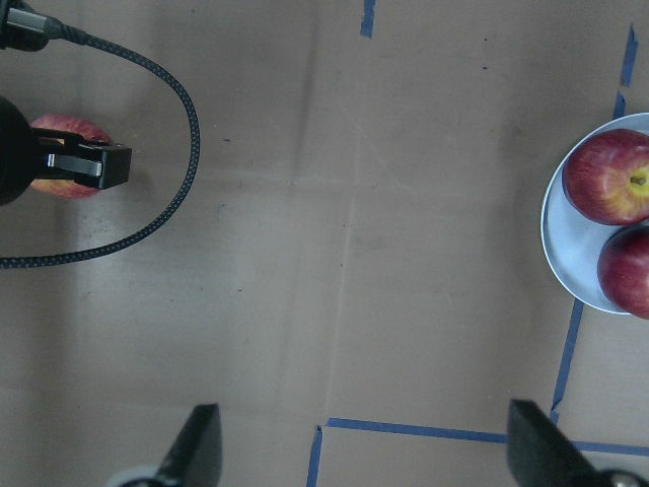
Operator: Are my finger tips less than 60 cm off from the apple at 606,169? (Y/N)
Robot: Y
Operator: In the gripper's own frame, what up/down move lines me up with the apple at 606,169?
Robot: 9.2 cm up
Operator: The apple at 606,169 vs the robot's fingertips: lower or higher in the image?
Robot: higher
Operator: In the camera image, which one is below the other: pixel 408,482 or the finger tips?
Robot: pixel 408,482
